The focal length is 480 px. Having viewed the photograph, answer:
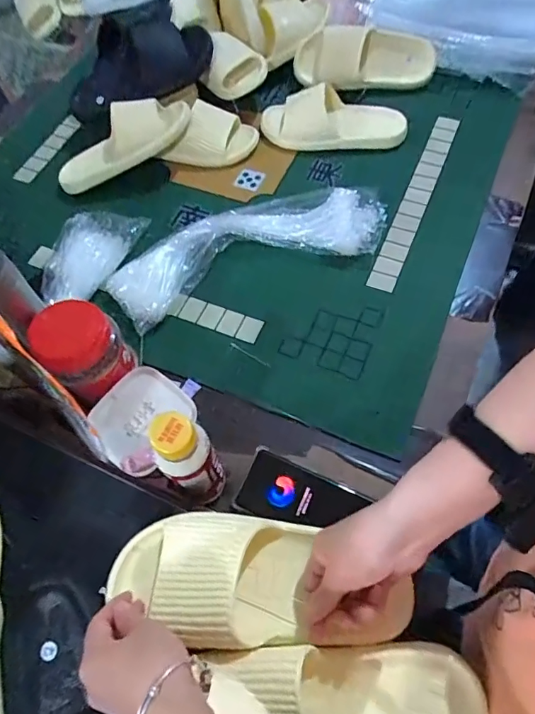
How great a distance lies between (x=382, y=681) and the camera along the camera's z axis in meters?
0.378

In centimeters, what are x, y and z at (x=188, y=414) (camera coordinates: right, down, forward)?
(-9.2, 6.7, 55.9)

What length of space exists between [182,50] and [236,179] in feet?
0.841

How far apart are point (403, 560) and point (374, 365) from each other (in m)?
0.334

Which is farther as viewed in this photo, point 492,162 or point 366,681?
point 492,162

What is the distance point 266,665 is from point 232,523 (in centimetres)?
10.9

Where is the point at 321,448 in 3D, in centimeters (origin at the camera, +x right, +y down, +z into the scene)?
(6.7, 11.4, 59.4)

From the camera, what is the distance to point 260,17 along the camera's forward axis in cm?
85.2

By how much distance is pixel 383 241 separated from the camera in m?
0.708

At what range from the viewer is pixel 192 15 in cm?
89.4

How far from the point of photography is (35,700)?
0.380 m

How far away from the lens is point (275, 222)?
2.394 feet

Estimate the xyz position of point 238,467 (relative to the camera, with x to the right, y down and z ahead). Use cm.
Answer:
(-3.5, 13.6, 58.8)

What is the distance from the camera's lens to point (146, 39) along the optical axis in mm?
845

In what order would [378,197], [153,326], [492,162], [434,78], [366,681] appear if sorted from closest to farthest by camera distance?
[366,681] → [153,326] → [378,197] → [434,78] → [492,162]

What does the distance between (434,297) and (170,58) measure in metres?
0.635

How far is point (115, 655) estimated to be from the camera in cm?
32.6

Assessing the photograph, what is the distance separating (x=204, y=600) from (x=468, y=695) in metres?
0.217

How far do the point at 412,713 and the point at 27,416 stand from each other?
460 millimetres

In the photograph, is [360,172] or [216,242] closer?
[216,242]

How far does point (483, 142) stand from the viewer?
0.941 meters

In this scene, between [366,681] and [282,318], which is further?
[282,318]

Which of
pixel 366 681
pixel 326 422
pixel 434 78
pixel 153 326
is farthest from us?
pixel 434 78
